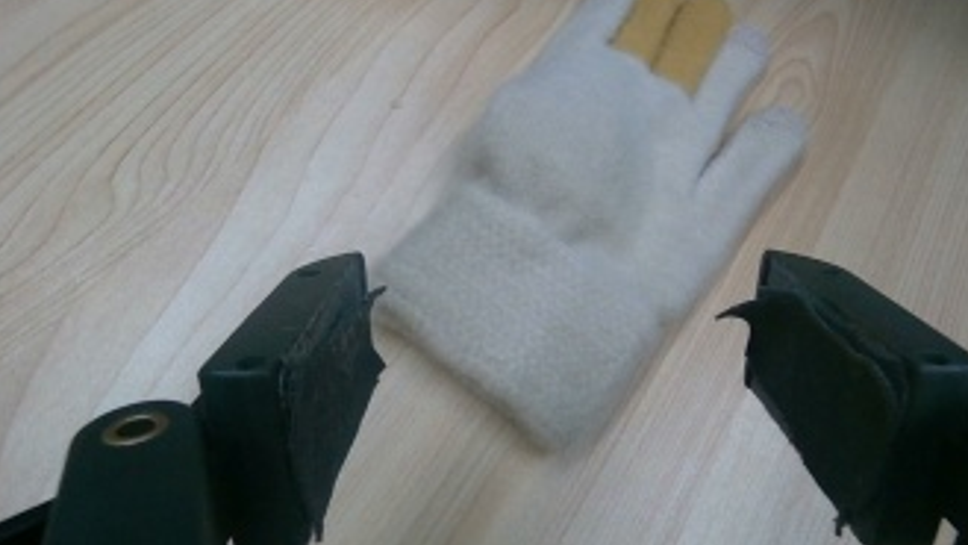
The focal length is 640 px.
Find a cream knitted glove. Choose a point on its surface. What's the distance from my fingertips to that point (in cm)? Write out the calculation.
Where the fingertips would meet: pixel (549, 281), depth: about 10.8 cm
Cream knitted glove: pixel (569, 248), depth: about 19.4 cm
Ahead = object depth - fingertip depth = 19.4 - 10.8 = 8.6 cm
Right of the fingertips: about 1.0 cm
Down from the fingertips: about -1.4 cm
Distance = sqrt(ahead^2 + right^2 + down^2) = sqrt(8.6^2 + 1.0^2 + (-1.4)^2) = 8.8 cm
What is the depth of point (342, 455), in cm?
9.0
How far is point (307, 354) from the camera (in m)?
0.078
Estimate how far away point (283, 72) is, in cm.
22.5
